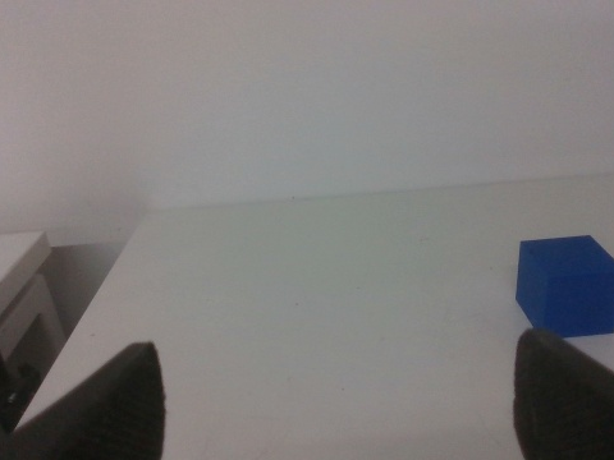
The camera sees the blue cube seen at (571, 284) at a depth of 37.0 centimetres.
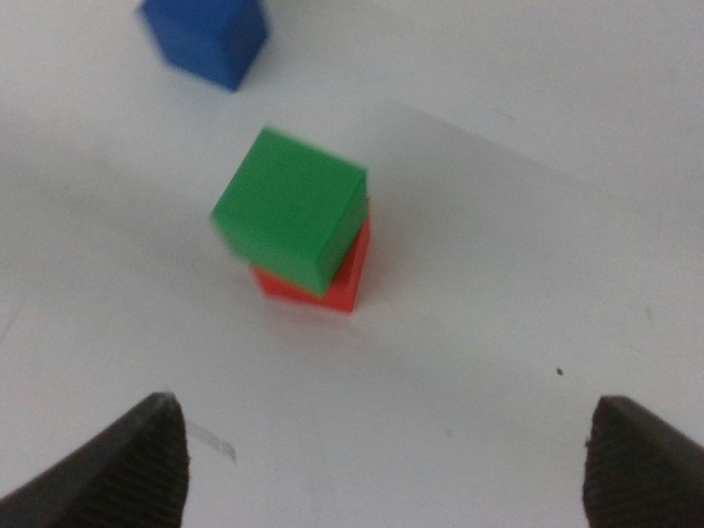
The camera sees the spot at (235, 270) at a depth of 38.1 centimetres.
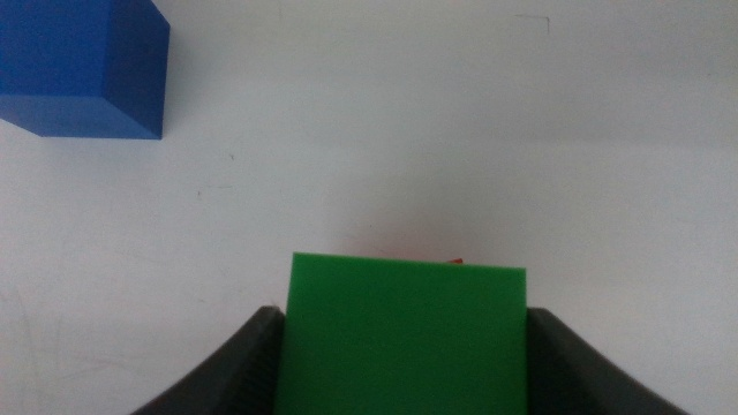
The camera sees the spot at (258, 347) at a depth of 9.6 centimetres.
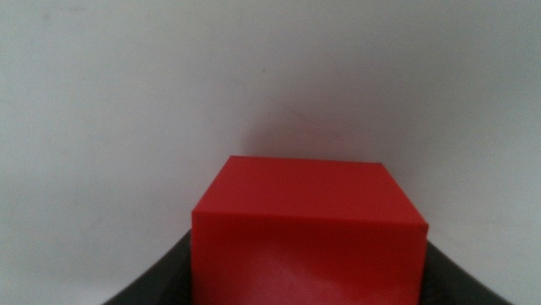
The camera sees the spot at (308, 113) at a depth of 14.3 centimetres.
